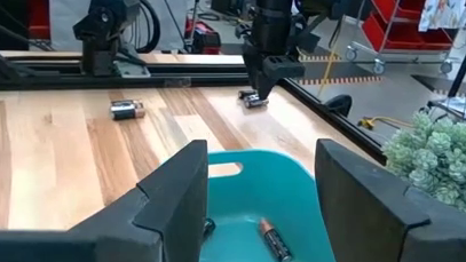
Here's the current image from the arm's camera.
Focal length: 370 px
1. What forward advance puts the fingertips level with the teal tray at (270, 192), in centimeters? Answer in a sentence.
The forward offset of the teal tray at (270, 192) from the gripper's fingertips along the gripper's pointing direction is 23.0 cm.
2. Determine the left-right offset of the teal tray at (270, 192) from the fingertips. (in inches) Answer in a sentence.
I need to move sideways to line up with the teal tray at (270, 192), and the move is 1.5 in to the right.
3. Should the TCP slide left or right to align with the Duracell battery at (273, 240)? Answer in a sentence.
With respect to the fingers, the Duracell battery at (273, 240) is located on the right.
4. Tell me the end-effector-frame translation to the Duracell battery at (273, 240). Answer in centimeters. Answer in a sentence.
The fingertips will meet the Duracell battery at (273, 240) after a gripper-frame move of 3.8 cm to the right, 20.6 cm down and 19.3 cm forward.
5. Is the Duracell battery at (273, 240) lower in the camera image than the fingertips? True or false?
True.
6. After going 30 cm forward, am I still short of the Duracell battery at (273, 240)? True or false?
false
